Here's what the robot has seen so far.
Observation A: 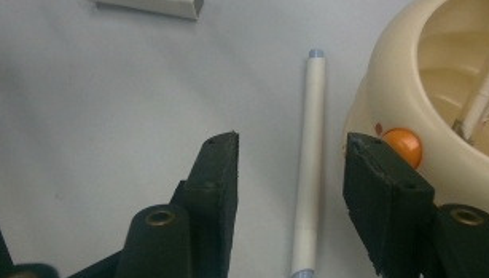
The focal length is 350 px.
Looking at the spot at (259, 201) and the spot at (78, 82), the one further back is the spot at (78, 82).
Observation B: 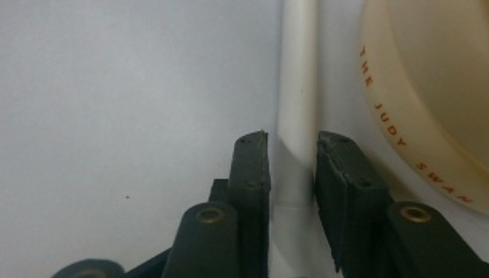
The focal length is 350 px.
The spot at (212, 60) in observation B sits 0.127 meters from the camera.
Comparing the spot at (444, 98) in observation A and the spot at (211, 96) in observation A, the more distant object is the spot at (211, 96) in observation A.
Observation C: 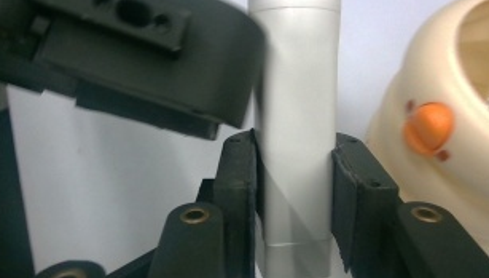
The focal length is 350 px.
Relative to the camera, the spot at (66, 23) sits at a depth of 0.072 meters.
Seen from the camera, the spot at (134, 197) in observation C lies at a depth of 0.210 meters.
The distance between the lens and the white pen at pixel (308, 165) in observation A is 0.201 meters.
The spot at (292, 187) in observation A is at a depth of 0.208 meters.
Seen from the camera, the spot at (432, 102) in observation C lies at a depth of 0.121 meters.
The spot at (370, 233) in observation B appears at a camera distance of 0.073 meters.
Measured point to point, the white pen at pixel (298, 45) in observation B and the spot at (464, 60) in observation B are 0.063 meters apart.
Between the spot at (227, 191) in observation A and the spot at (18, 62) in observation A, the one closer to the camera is the spot at (227, 191) in observation A.
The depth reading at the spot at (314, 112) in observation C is 0.084 meters.
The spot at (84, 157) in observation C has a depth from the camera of 0.225 meters.
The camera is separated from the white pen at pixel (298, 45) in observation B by 0.114 meters.
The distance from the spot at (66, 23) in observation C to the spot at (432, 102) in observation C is 0.116 meters.
